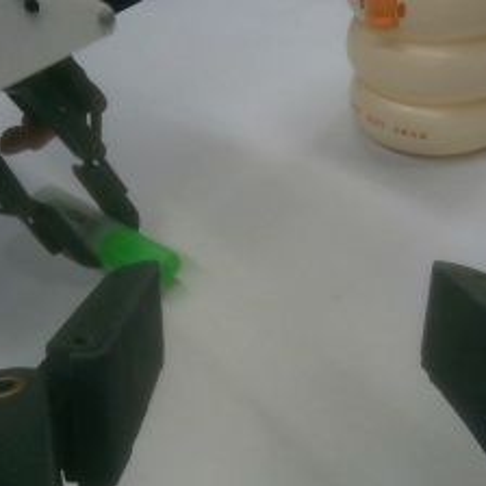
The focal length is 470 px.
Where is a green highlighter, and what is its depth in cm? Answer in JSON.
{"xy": [111, 244], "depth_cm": 23.5}
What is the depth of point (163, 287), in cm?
23.6
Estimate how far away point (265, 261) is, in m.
0.234
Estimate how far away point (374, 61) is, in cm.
23.7
